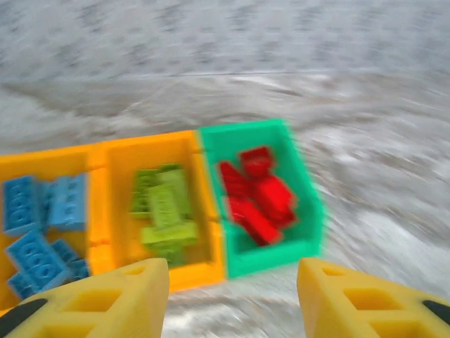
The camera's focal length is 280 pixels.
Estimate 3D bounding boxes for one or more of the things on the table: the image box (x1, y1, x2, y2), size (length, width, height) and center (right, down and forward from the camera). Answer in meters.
1. green plastic bin: [200, 119, 324, 278]; [0.177, 0.118, 0.080]; [0.041, 0.036, 0.356] m

